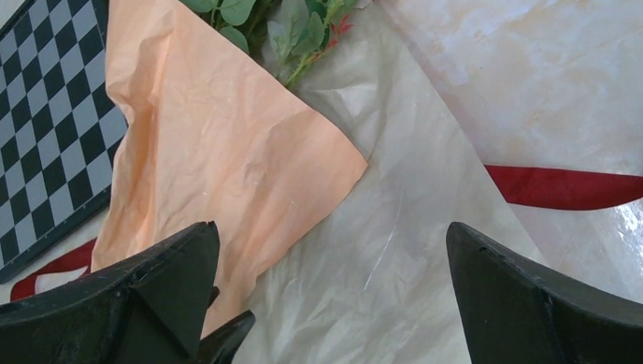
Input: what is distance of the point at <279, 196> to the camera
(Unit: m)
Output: around 0.319 m
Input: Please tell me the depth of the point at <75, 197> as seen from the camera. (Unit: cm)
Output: around 43.9 cm
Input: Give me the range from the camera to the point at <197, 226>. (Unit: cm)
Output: around 13.6 cm
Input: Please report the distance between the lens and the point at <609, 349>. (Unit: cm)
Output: around 5.8 cm
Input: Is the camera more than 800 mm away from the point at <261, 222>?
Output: nope
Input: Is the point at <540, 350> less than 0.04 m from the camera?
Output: nope
